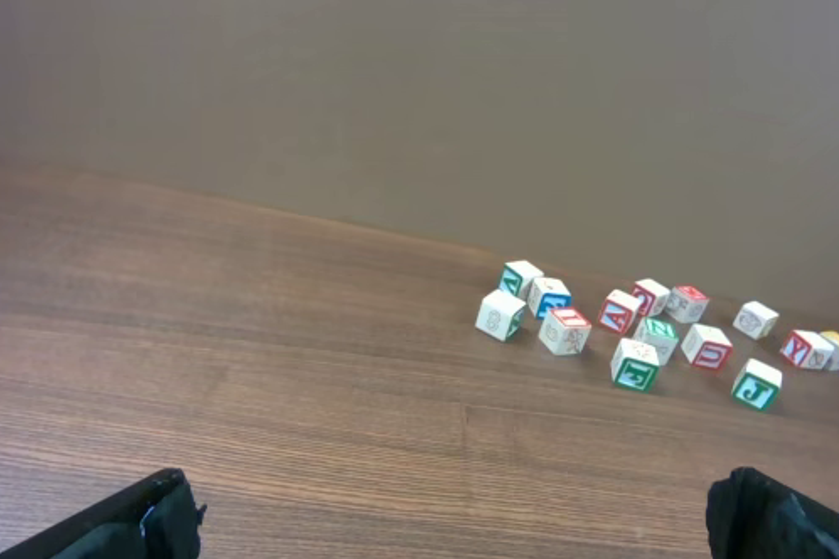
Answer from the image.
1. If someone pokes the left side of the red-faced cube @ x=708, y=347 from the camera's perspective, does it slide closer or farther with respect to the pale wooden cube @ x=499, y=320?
Farther
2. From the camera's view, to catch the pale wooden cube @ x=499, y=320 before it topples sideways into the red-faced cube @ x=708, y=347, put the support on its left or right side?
Right
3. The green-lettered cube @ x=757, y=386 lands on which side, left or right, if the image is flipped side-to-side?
Left
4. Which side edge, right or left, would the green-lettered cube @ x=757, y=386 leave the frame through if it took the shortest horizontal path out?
Right
